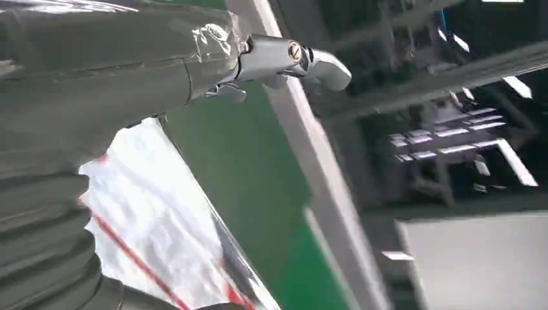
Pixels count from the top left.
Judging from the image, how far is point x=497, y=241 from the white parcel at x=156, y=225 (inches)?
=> 126.1 in.
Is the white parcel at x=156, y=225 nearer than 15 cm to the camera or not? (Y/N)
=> N.
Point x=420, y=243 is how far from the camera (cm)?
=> 288.3 cm.
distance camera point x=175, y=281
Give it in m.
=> 0.309 m.
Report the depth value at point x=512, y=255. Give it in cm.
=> 253.3 cm.
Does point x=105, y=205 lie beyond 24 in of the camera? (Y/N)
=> N.
